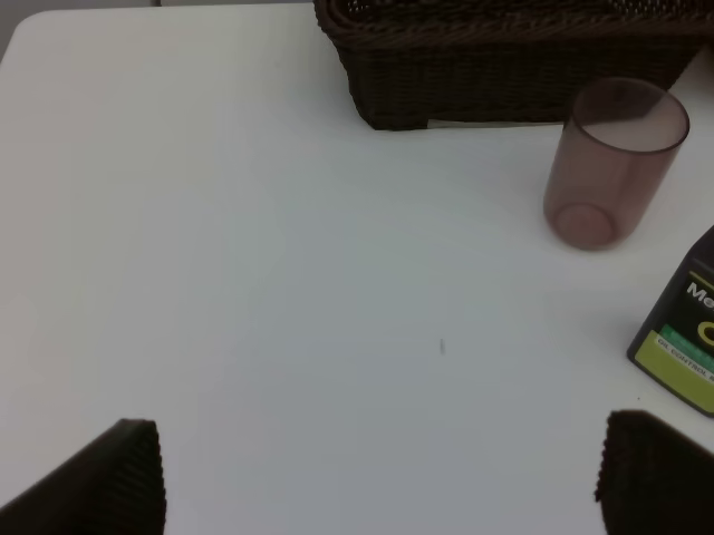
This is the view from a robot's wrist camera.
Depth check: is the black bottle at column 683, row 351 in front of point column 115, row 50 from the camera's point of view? Yep
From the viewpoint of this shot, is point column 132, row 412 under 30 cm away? Nope
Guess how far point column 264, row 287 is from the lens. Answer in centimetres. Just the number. 46.0
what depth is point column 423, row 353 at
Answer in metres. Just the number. 0.425
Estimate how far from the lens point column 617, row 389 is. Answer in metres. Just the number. 0.408
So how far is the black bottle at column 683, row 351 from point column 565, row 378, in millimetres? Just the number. 68
